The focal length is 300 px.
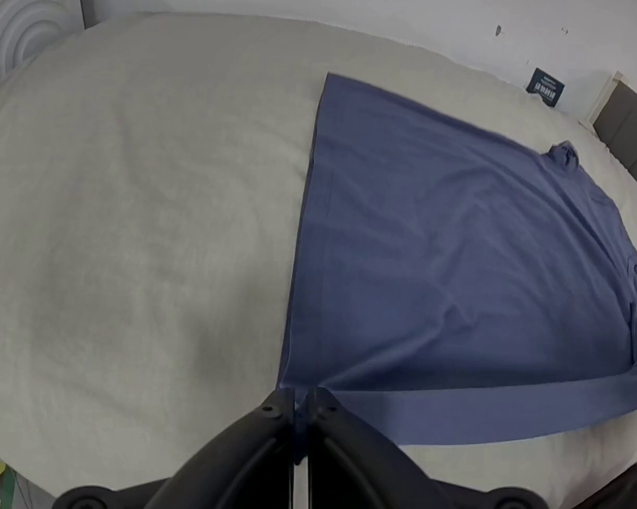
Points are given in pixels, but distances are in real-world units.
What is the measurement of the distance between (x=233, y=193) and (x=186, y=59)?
0.380 meters

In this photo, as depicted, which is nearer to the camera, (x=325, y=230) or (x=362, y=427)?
(x=362, y=427)

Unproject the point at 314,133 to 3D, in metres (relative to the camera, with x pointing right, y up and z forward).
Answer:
(-0.003, 0.147, 0.341)

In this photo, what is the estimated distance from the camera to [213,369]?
0.188 meters

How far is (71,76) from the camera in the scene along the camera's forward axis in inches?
15.04

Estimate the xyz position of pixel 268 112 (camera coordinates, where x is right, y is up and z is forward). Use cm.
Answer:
(-6.2, 18.3, 35.1)

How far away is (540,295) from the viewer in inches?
10.84

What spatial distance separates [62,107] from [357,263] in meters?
0.513

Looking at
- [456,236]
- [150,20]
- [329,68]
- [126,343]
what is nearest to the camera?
[126,343]

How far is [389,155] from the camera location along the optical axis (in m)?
0.343

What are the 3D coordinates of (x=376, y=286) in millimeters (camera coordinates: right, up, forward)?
(48, -27, 242)

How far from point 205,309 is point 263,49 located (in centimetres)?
54.0

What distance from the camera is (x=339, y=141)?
339 mm

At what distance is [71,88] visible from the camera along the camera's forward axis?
1.160 feet

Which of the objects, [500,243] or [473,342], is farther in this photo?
[500,243]

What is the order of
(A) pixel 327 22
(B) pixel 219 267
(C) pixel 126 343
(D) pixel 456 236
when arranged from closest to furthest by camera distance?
1. (C) pixel 126 343
2. (B) pixel 219 267
3. (D) pixel 456 236
4. (A) pixel 327 22

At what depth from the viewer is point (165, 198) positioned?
254 millimetres

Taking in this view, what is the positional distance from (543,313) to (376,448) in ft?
0.999

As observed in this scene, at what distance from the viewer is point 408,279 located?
251mm

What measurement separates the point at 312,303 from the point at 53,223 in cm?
26.9

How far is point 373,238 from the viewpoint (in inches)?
10.54

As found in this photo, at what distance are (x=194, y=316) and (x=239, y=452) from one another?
0.516ft

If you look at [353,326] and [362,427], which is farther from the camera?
[353,326]
